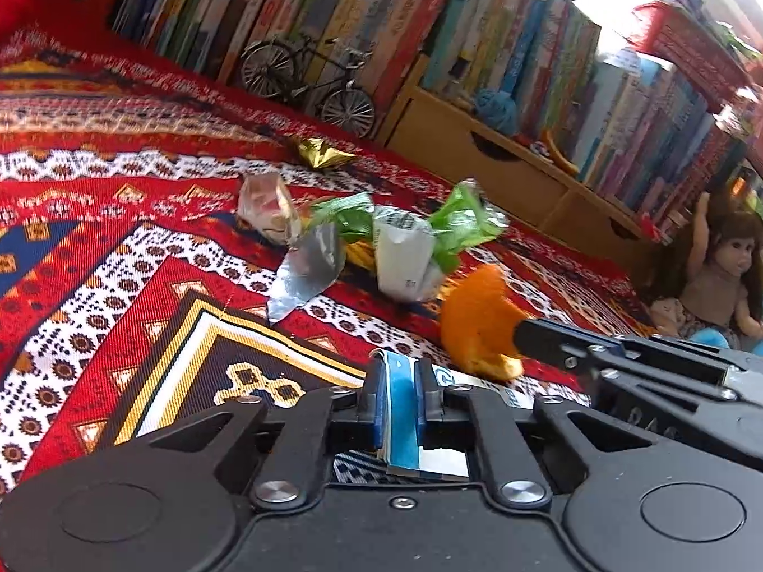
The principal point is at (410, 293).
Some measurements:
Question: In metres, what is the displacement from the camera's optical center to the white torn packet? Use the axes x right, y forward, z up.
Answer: 0.002, 0.228, 0.005

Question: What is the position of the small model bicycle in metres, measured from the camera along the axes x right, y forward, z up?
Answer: -0.107, 0.431, 0.215

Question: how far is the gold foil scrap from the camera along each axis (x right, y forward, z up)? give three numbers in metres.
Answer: -0.067, 0.344, 0.100

